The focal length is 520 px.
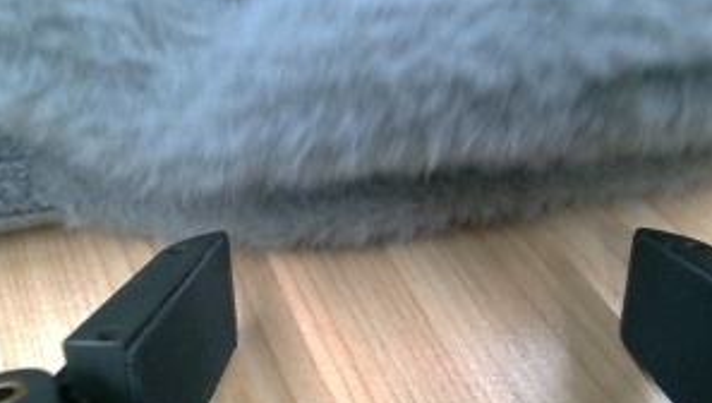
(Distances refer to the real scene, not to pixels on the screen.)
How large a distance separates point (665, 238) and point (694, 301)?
0.01 meters

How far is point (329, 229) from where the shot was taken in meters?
0.10

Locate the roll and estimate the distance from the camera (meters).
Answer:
(391,89), 0.088 meters

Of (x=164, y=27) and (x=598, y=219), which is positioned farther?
(x=598, y=219)

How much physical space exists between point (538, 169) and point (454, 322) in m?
0.03

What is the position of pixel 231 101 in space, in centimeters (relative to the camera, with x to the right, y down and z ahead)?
(-2.0, -1.6, 8.6)

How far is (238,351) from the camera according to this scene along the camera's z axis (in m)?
0.10

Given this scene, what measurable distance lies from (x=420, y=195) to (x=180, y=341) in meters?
0.05

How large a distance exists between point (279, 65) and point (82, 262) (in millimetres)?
61

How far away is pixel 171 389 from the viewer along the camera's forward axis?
0.07 metres

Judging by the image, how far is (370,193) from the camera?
0.10 meters

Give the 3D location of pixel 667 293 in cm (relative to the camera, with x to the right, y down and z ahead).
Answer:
(4.6, 1.4, 7.4)

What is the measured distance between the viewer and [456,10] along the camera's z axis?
7.7cm

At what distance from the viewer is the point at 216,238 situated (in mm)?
84

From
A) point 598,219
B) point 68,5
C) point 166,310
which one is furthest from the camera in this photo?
point 598,219

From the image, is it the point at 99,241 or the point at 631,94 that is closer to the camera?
the point at 631,94

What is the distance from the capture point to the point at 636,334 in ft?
0.29

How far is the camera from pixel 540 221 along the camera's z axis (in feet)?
0.37
